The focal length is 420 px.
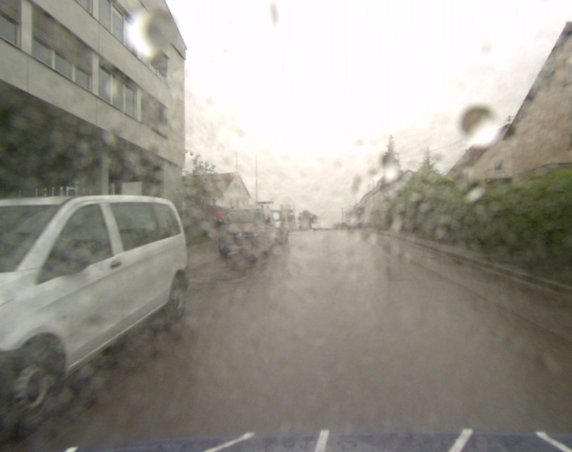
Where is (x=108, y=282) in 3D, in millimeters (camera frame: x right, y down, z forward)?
(-1765, 572, 4495)

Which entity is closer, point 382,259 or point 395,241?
point 382,259

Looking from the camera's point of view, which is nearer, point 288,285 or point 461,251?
point 288,285

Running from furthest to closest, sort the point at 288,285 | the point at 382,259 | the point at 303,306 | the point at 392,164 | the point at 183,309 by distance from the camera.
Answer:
the point at 392,164 > the point at 382,259 > the point at 288,285 > the point at 303,306 > the point at 183,309

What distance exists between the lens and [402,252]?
16.6 m

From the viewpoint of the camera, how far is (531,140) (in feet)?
64.5

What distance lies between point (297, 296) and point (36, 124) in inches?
631

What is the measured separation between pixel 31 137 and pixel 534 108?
79.5ft

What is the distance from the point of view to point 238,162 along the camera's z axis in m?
49.4

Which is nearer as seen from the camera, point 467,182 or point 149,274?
point 149,274

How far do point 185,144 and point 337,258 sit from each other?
63.0 ft

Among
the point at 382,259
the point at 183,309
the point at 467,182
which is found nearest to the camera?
the point at 183,309

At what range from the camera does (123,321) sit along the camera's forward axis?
4869mm

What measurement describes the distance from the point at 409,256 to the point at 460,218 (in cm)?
421

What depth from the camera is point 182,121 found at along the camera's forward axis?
3018 cm

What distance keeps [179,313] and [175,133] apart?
24171 millimetres

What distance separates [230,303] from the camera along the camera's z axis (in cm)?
840

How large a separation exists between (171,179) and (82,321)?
2537 cm

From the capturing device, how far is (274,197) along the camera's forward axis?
62.4 meters

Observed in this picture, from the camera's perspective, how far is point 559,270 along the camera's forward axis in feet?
30.8

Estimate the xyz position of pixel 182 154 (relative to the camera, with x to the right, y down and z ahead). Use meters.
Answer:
(-6.99, -5.00, 30.09)

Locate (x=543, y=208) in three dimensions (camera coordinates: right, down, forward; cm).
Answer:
(698, -46, 1076)

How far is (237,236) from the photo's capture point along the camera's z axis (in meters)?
16.1
